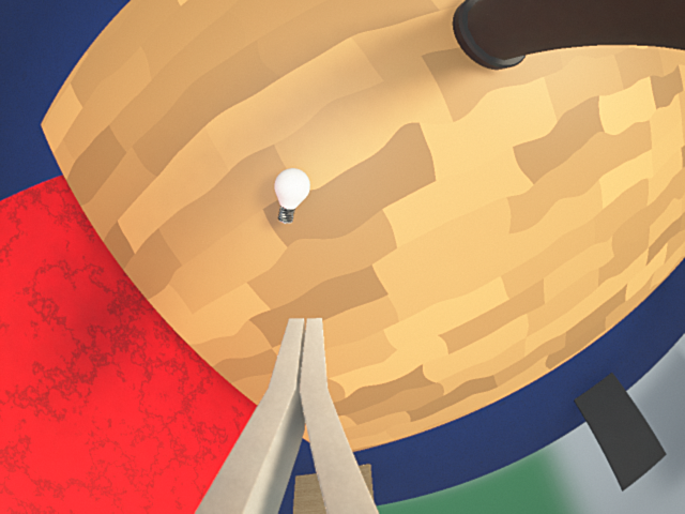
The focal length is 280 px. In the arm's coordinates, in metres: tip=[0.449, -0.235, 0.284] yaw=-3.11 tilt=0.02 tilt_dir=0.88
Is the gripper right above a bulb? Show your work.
Bulb: at (290, 192)
Going straight down, the gripper lands at: (327, 188)
Error right in the picture ≈ -0.034 m
Error up in the picture ≈ 0.006 m
Picture right, in the arm's axes = (cos(yaw), sin(yaw)) = (cos(-3.11), sin(-3.11)) = (-1.000, -0.032)
Picture up, in the arm's axes = (-sin(yaw), cos(yaw)) = (0.032, -1.000)
Move = error right × picture right + error up × picture up = -0.034 × (-1.000, -0.032) + 0.006 × (0.032, -1.000) = (0.034, -0.005) m
Goal = tip + move = (0.449, -0.235) + (0.034, -0.005) = (0.483, -0.240) m
Length of the move = √(0.034² + (-0.005)²) = 0.034 m
Lined up (within 0.02 m)? 0.034 ≥ 0.02, so no
